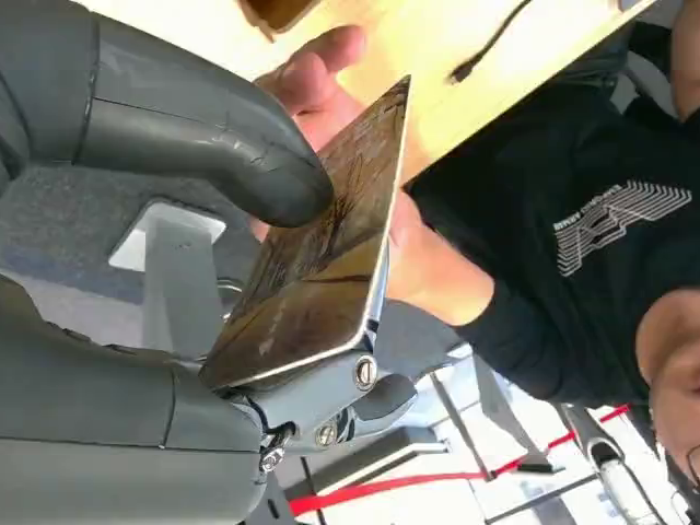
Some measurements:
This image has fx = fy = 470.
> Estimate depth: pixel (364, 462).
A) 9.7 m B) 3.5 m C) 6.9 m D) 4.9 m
D) 4.9 m
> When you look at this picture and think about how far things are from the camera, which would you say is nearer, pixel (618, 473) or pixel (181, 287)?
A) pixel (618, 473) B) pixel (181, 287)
B) pixel (181, 287)
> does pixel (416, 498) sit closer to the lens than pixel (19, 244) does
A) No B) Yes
A) No
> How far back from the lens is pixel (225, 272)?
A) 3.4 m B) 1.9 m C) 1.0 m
B) 1.9 m
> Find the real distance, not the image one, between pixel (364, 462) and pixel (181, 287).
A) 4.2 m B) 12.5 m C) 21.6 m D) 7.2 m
A) 4.2 m
